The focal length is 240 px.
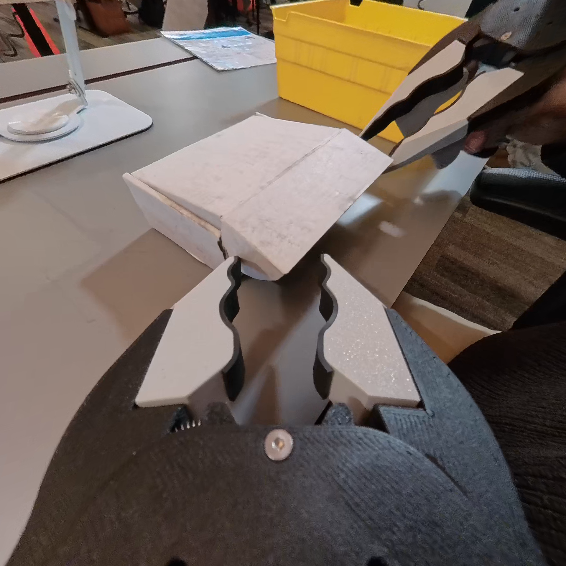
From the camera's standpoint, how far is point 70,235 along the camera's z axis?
21.2 cm

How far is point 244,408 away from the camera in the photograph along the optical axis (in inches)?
5.72

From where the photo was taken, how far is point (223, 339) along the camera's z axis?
8.0cm

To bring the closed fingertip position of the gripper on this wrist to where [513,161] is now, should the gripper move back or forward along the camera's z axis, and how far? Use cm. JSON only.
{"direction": "forward", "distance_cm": 155.2}

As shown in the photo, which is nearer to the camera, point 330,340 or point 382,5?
point 330,340

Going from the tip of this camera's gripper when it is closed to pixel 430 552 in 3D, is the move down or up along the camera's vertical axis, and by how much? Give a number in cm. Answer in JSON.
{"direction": "down", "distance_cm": 5.7}

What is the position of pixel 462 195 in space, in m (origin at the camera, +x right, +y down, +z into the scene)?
(0.213, -0.104, 0.282)

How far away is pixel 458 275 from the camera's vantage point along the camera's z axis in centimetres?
116.6

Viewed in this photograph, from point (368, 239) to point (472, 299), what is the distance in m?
1.17

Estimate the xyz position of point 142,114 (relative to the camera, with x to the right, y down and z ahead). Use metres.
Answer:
(-0.202, -0.242, 0.341)

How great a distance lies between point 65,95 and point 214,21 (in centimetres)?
236.4

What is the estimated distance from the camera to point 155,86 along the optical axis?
16.09 inches

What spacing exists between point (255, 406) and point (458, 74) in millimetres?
304

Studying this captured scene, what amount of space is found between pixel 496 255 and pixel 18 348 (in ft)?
5.64

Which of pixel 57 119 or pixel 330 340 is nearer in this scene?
pixel 330 340

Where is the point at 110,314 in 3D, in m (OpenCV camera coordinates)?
(-0.126, 0.023, 0.173)

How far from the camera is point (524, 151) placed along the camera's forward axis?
1.62 metres

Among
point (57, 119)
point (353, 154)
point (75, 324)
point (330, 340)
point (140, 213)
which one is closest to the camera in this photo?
point (330, 340)

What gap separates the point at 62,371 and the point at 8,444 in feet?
0.13

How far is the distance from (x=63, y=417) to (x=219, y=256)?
13.1 centimetres

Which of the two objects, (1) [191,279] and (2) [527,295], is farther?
(2) [527,295]

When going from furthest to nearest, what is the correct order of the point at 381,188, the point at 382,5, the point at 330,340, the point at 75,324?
the point at 382,5 → the point at 381,188 → the point at 75,324 → the point at 330,340

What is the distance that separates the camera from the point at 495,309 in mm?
1065

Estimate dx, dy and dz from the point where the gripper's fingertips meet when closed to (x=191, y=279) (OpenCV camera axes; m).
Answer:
(-0.075, 0.011, 0.042)

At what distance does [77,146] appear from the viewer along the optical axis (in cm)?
28.5

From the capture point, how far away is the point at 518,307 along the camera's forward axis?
107.9 cm

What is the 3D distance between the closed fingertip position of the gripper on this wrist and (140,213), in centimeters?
17.1
